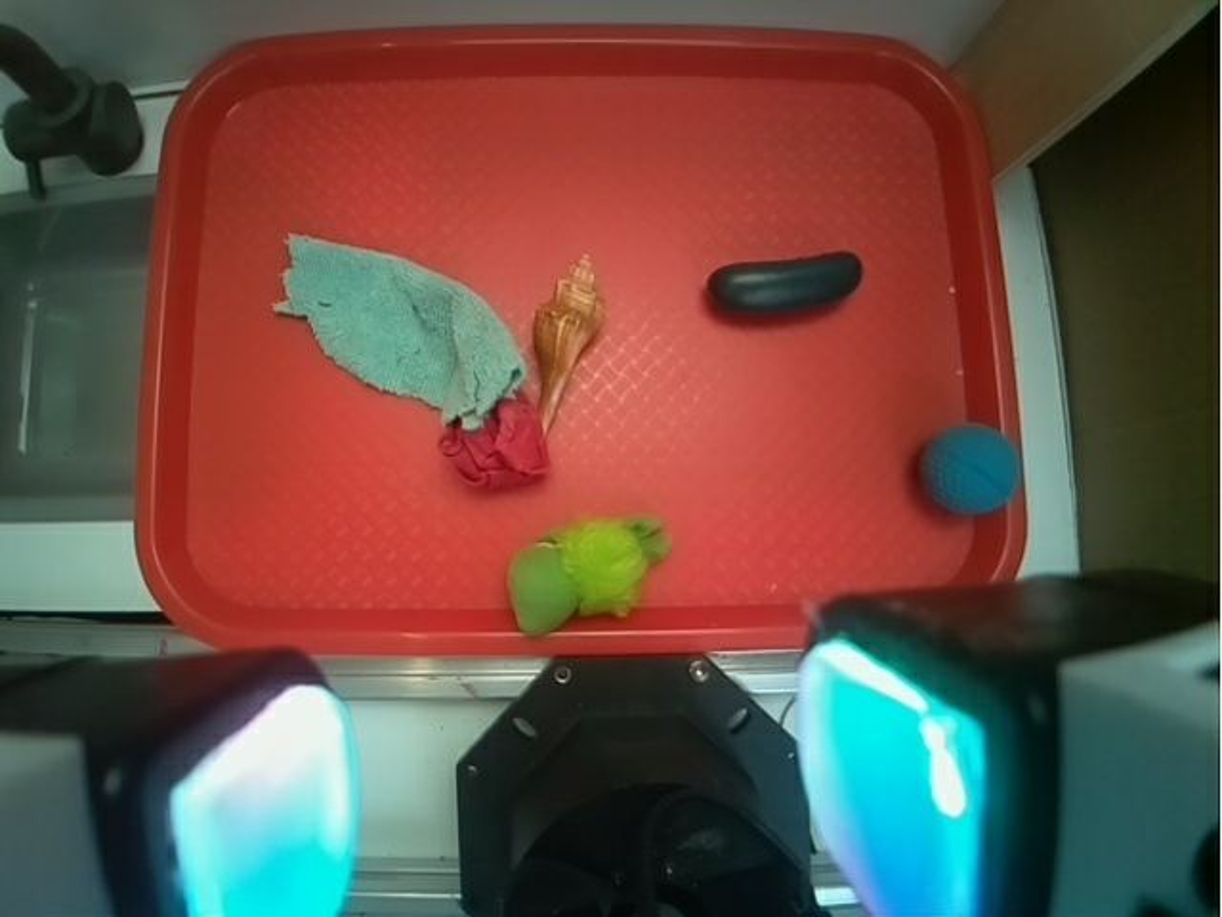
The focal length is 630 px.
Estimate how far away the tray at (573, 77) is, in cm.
29.3
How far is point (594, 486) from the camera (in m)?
0.292
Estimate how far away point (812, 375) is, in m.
0.298
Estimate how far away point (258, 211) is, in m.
0.301
